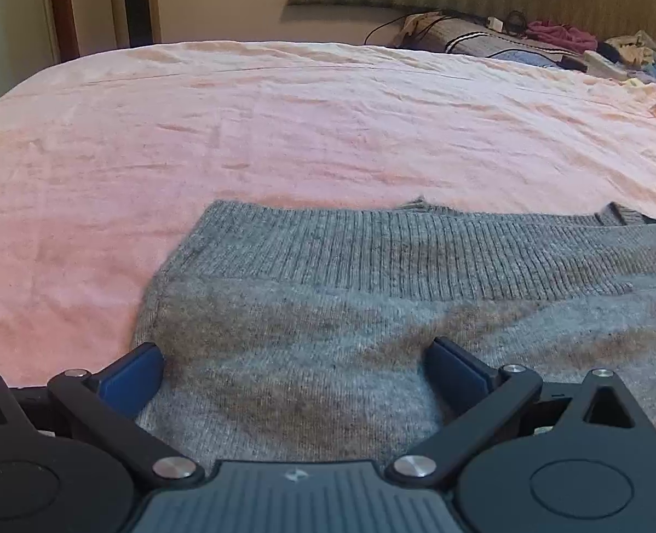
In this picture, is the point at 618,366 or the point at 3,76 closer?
the point at 618,366

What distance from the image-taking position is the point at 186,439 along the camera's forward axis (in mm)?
109

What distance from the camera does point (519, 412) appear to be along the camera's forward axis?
8.2cm

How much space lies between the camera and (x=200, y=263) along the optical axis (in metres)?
0.171

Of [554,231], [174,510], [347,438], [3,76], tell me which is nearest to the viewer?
[174,510]

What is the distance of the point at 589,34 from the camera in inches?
43.71

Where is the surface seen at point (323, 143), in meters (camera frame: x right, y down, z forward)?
(-0.002, -0.088, 0.285)

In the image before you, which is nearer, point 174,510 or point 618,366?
point 174,510

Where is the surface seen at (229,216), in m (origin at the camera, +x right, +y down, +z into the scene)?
(-0.049, -0.025, 0.201)

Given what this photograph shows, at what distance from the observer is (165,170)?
0.797 ft

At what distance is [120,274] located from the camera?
0.172 metres

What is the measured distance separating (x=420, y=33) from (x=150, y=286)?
1163 mm

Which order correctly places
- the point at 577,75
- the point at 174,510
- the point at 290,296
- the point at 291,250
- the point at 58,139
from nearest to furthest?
the point at 174,510 < the point at 290,296 < the point at 291,250 < the point at 58,139 < the point at 577,75

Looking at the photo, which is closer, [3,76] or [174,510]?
[174,510]

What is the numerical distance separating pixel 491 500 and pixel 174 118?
33.4 cm

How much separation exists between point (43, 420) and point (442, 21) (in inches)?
49.78

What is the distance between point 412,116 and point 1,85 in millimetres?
1037

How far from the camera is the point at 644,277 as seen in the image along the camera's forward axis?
0.609 ft

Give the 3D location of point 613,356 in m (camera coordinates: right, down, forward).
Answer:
(0.118, 0.038, 0.136)

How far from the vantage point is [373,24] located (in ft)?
3.849

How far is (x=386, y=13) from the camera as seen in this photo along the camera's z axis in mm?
1152

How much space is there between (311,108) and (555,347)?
0.900ft

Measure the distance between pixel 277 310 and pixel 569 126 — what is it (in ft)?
1.300
